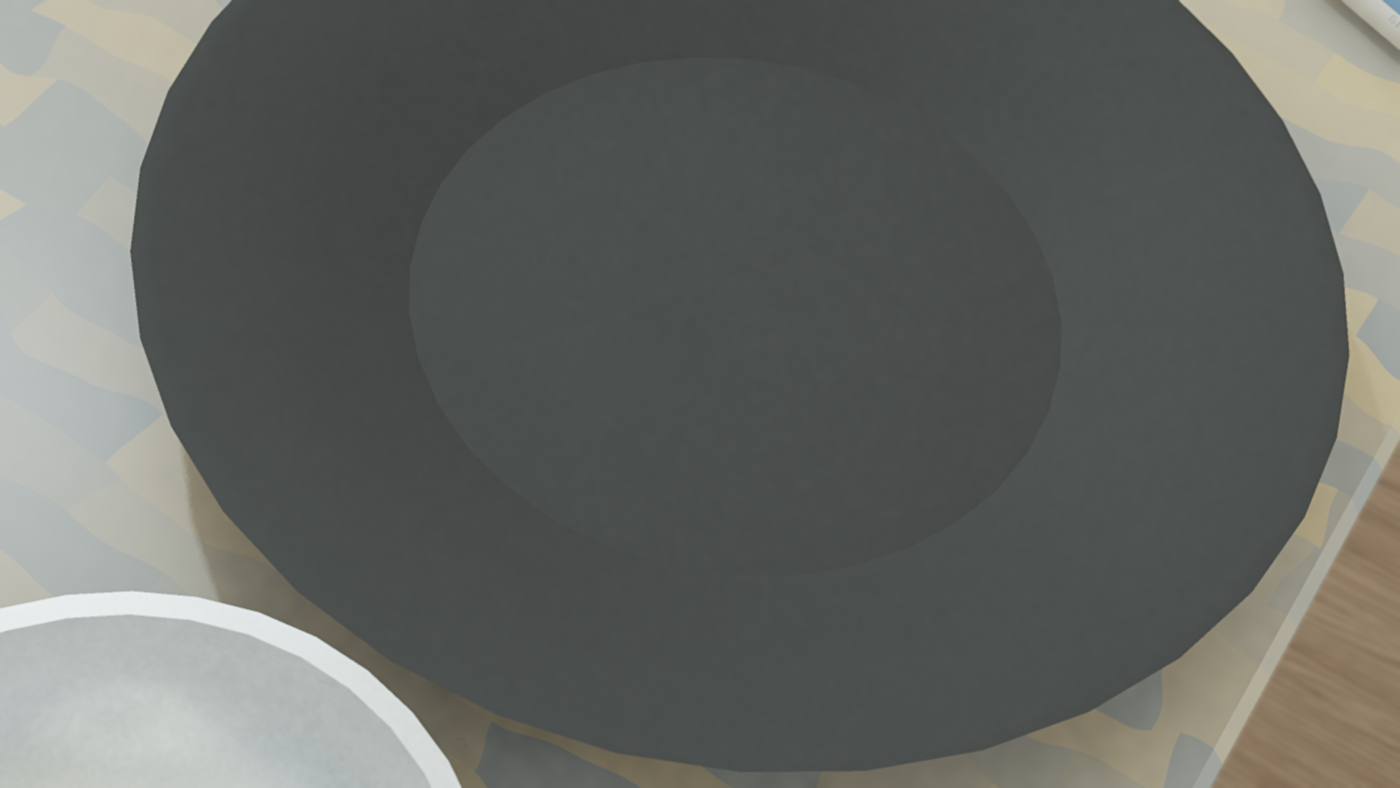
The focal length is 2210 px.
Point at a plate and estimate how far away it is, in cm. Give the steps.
Position in the image: (746, 352)
Opposite edges: (157, 386), (1344, 386)
Apparent span = 1344 − 157 = 1187 px
Physical span ≈ 15.7 cm
Distance from the camera = focal length × physical span / apparent span = 2210 × 15.7 / 1187 = 29.2 cm
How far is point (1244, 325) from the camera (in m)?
0.310
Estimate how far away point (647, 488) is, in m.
0.298
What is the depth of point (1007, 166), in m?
0.337
